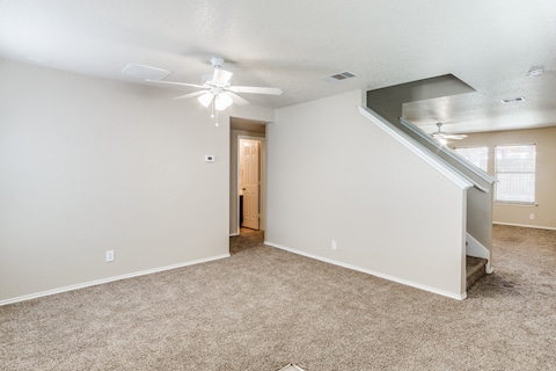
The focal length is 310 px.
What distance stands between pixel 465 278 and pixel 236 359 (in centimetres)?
263

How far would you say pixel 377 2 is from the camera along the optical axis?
6.77ft

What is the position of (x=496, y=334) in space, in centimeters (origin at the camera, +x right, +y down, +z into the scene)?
(190, 129, 262)

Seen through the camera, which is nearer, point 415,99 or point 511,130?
point 415,99

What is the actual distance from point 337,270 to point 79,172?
3.50 meters

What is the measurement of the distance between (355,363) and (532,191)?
25.3ft

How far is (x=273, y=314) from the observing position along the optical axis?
10.2 feet

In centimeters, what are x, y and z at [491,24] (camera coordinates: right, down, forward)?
(166, -124, 229)

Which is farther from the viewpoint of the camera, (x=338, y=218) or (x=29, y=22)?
(x=338, y=218)

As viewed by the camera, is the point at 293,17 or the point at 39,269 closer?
the point at 293,17

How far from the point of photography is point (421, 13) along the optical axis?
217 centimetres

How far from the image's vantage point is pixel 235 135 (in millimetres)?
6669

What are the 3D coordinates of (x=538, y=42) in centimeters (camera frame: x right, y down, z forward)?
(226, -124, 254)

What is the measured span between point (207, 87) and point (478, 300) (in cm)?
368

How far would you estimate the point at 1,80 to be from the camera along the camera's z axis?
3.40 m

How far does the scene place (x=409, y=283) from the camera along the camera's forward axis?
380cm

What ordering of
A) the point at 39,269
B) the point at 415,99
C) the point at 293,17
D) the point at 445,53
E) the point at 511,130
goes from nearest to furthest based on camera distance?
the point at 293,17 → the point at 445,53 → the point at 39,269 → the point at 415,99 → the point at 511,130

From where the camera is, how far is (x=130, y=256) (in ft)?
14.0

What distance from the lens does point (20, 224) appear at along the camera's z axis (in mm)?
3544

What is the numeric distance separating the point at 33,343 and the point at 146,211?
6.31ft

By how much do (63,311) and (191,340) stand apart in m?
1.55

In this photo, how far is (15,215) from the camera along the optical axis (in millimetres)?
3517

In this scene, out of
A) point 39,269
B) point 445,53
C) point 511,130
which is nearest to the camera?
point 445,53
